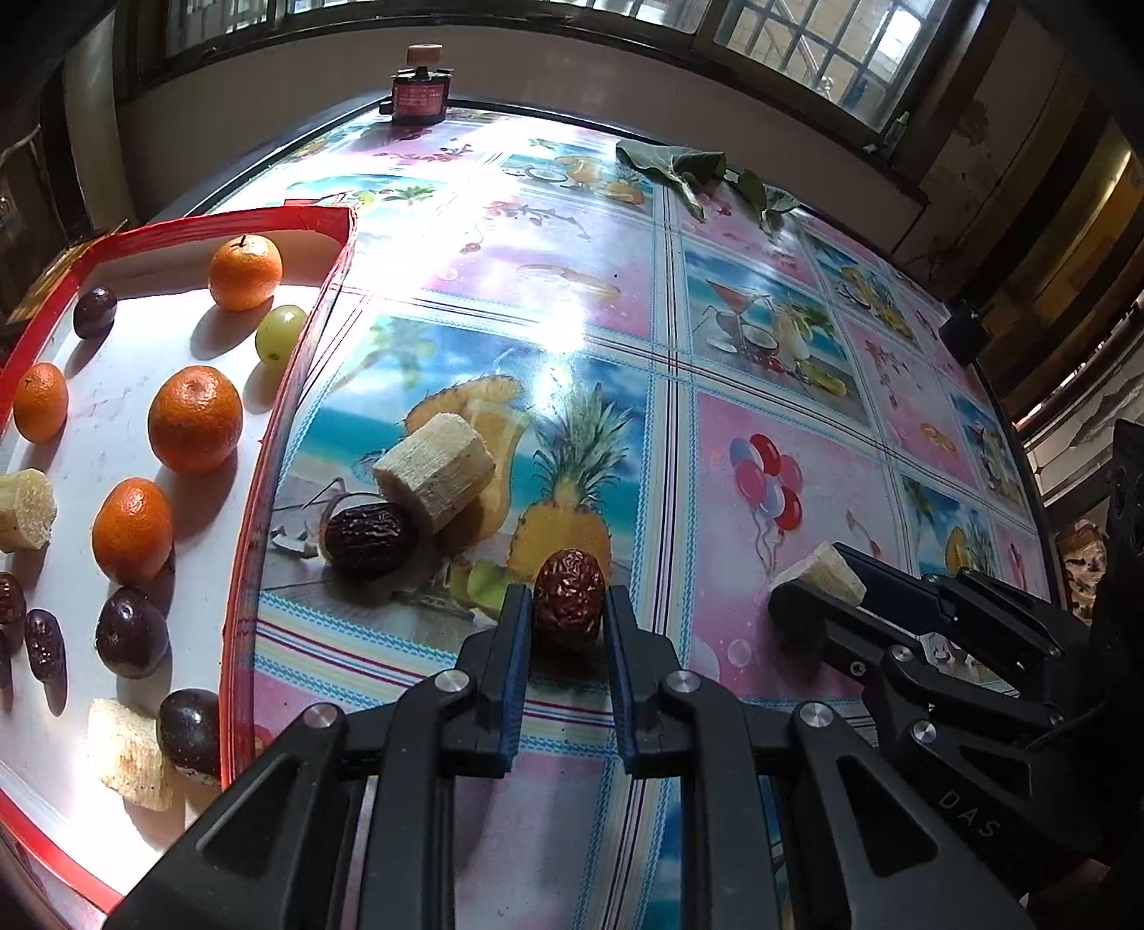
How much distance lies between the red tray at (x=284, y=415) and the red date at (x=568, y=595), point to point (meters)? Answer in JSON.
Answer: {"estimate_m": 0.107}
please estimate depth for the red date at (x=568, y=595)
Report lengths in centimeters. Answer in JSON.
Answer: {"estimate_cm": 11.5}
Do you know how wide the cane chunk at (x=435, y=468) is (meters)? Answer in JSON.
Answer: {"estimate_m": 0.030}
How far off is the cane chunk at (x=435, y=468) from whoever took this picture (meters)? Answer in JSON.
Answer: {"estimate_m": 0.118}
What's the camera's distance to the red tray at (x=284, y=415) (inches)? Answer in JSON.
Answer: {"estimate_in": 4.8}
